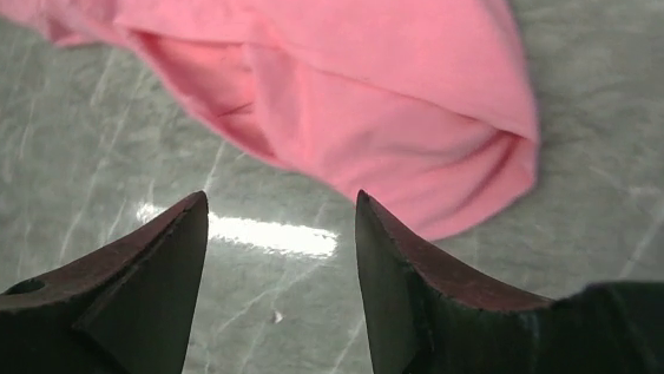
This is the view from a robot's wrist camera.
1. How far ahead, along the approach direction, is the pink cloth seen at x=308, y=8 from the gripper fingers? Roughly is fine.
13cm
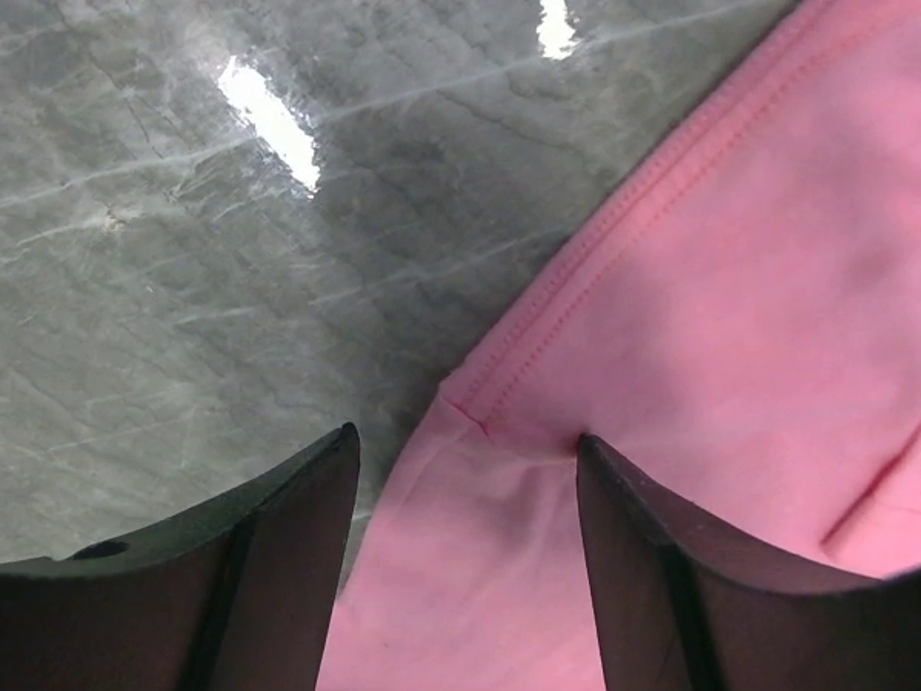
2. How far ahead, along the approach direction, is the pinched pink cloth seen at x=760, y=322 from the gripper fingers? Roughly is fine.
2cm
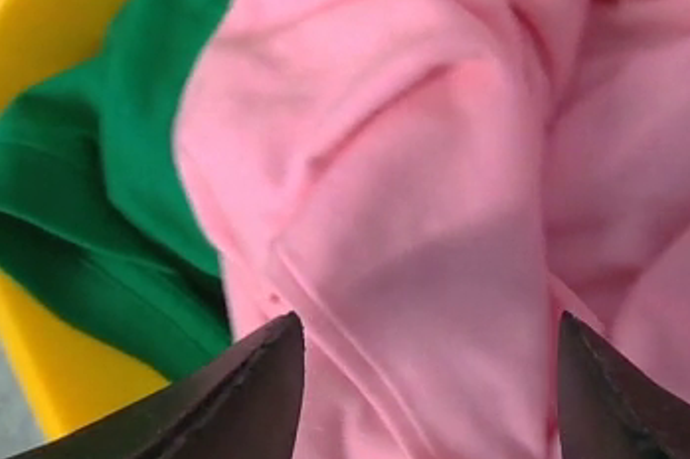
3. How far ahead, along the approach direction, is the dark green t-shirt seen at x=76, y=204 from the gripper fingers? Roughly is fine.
6cm
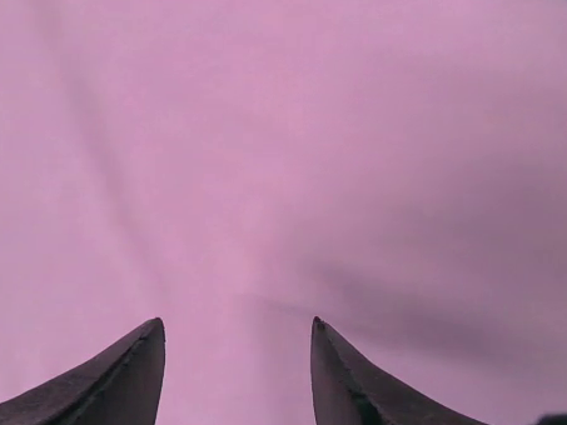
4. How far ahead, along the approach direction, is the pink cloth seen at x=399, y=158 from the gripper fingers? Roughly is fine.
8cm
